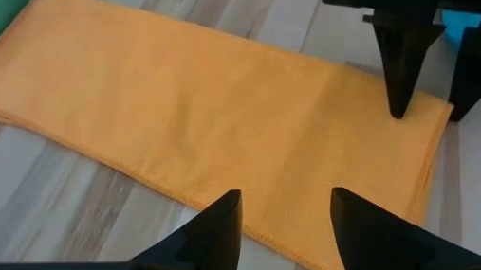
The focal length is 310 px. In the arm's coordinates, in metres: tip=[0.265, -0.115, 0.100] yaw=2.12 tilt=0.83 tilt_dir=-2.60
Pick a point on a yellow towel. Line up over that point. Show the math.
Yellow towel: at (213, 113)
Going straight down, the gripper lands at: (270, 252)
Offset right in the image ≈ -0.045 m
Offset up in the image ≈ 0.113 m
Image right, in the arm's axes = (cos(yaw), sin(yaw)) = (cos(2.12), sin(2.12)) = (-0.522, 0.853)
Image up, in the arm's axes = (-sin(yaw), cos(yaw)) = (-0.853, -0.522)
Move = offset right × image right + offset up × image up = -0.045 × (-0.522, 0.853) + 0.113 × (-0.853, -0.522) = (-0.073, -0.097) m
New position = tip + move = (0.265, -0.115) + (-0.073, -0.097) = (0.192, -0.212) m
Length of the move = √((-0.073)² + (-0.097)²) = 0.121 m
Lined up before the move (within 0.02 m)? 0.121 ≥ 0.02, so no
